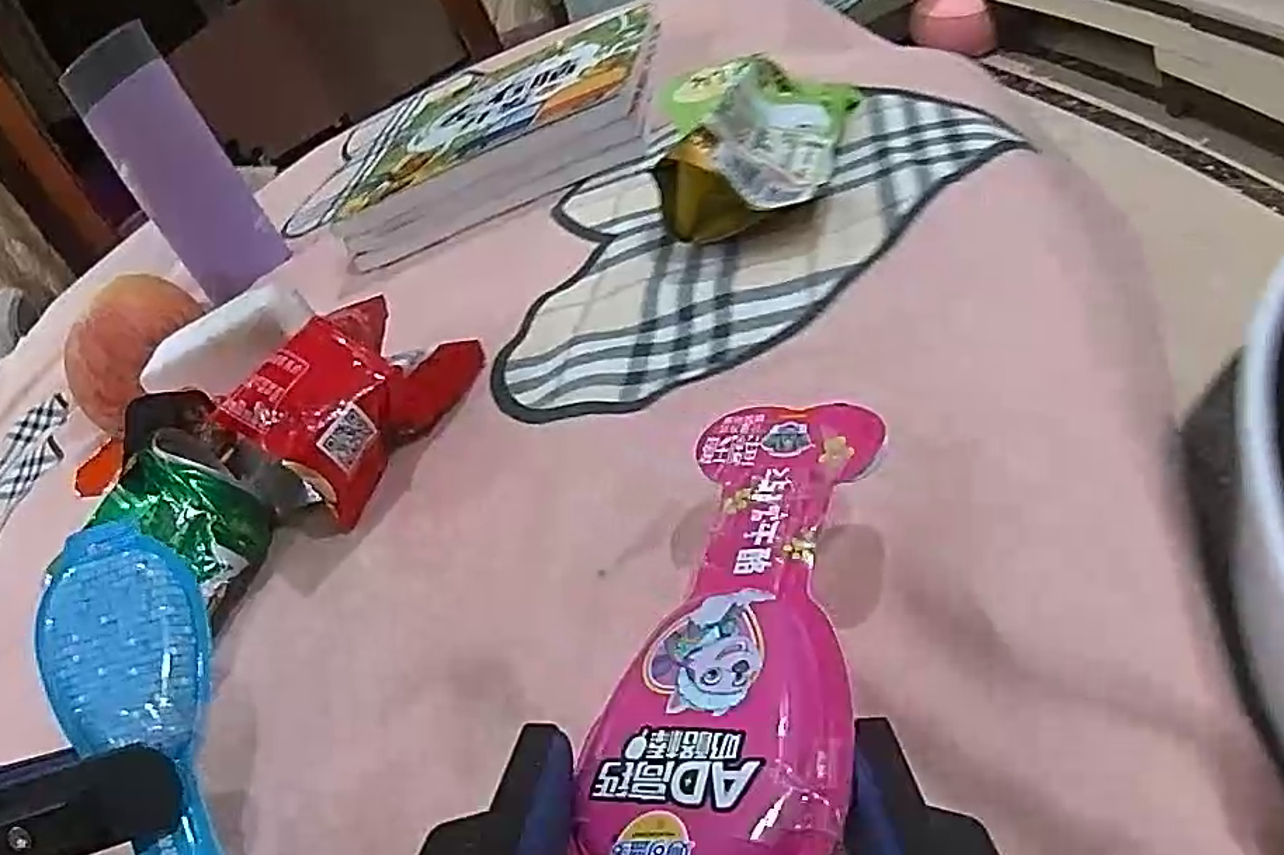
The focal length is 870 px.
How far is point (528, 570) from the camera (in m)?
0.203
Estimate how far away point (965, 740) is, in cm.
13.2
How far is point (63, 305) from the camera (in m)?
1.682
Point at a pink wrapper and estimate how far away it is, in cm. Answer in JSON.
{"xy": [715, 765], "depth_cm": 10.6}
